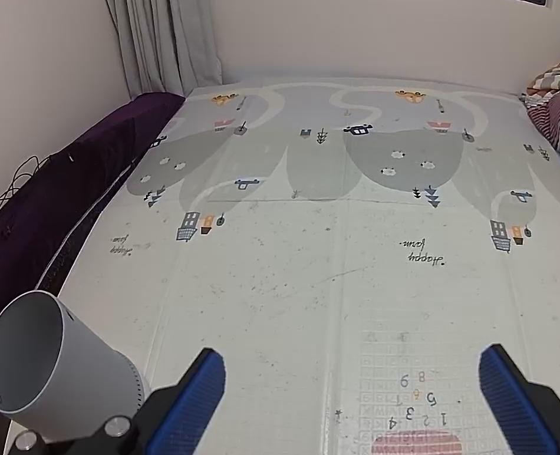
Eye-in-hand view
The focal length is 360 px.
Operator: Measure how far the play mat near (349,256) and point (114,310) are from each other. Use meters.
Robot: 0.588
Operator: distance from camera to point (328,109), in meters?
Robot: 1.309
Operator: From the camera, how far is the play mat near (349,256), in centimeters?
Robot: 80.5
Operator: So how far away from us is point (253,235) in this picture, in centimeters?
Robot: 89.5
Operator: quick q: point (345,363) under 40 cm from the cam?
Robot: no
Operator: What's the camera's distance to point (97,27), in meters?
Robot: 1.292
